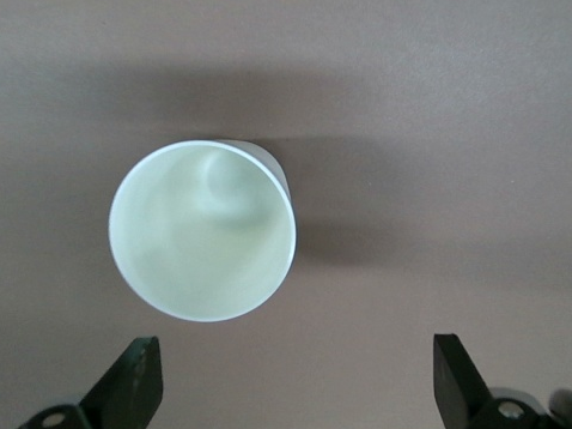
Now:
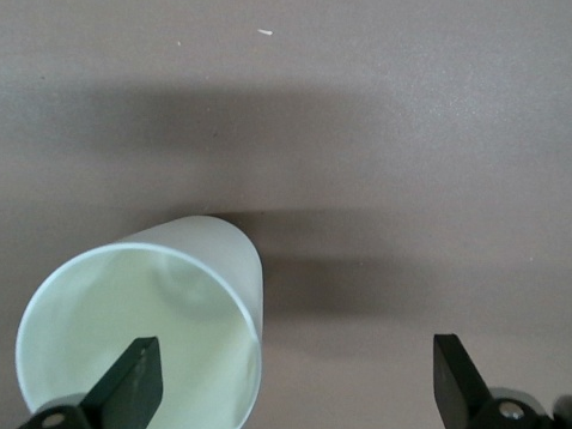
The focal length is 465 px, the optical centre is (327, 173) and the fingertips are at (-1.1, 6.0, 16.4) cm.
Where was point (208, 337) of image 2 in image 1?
[243, 242]
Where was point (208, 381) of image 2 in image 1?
[246, 268]
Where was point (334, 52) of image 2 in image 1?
[350, 2]
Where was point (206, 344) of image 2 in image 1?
[241, 247]
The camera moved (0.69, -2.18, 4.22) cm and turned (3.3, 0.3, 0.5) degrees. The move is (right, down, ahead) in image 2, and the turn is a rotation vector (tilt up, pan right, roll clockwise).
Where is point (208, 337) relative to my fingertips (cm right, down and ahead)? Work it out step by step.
Same point in image 1: (243, 242)
Lens distortion: small
With the camera's turn undone = (243, 242) rotated by (-3.3, -0.3, -0.5) degrees = (240, 270)
Shift in y = 270 - 337 = -67 px
Pixels from centre = 270 - 173 = 97 px
Depth = (focal length * move down - pixels from centre * move ahead) / shift = (465 * (-2.18) - 97 * 4.22) / (-67) = (-1013.7 - 409.34) / (-67) = -1423.04 / (-67) = 21.2 cm
Right of the camera = (x - centre x) * depth / focal length = (208 - 327) * 21.2 / 465 = -5.4 cm
Down from the camera = (y - centre y) * depth / focal length = (337 - 173) * 21.2 / 465 = 7.5 cm
From the fingertips = (right, down, depth) - fingertips = (-5.4, 7.5, 21.2) - (-1.1, 6.0, 16.4) = (-4.3, 1.5, 4.8) cm
Is that point where the fingertips would close? no
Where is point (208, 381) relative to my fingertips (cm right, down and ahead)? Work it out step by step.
Same point in image 1: (246, 268)
Lens distortion: small
With the camera's turn undone = (246, 268) rotated by (-3.3, -0.3, -0.5) degrees = (243, 297)
Shift in y = 297 - 381 = -84 px
Pixels from centre = 297 - 173 = 124 px
Depth = (focal length * move down - pixels from centre * move ahead) / shift = (465 * (-2.18) - 124 * 4.22) / (-84) = (-1013.7 - 523.28) / (-84) = -1536.98 / (-84) = 18.3 cm
Right of the camera = (x - centre x) * depth / focal length = (208 - 327) * 18.3 / 465 = -4.7 cm
Down from the camera = (y - centre y) * depth / focal length = (381 - 173) * 18.3 / 465 = 8.2 cm
From the fingertips = (right, down, depth) - fingertips = (-4.7, 8.2, 18.3) - (-1.1, 6.0, 16.4) = (-3.6, 2.2, 1.9) cm
Is that point where the fingertips would close? no
